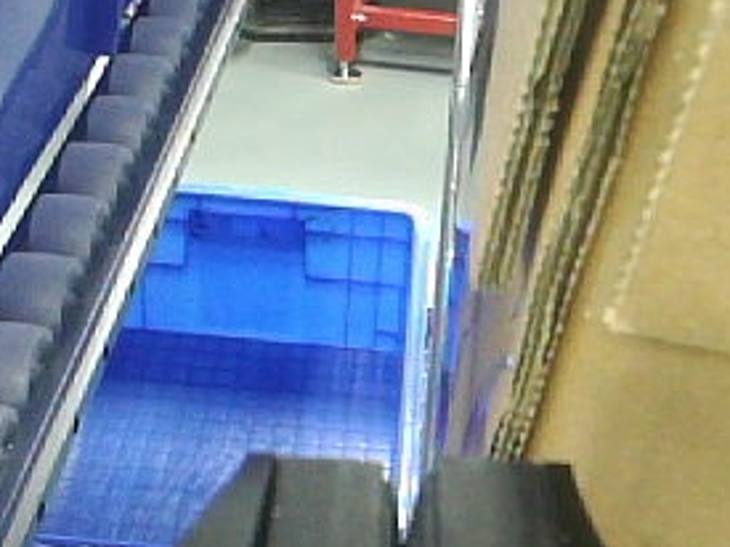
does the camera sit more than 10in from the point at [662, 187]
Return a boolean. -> False
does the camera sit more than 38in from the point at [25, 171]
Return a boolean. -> False
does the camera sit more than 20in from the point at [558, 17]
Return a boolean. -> False
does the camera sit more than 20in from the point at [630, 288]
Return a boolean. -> False
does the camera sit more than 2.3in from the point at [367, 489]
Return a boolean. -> True
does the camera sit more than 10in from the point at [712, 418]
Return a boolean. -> False
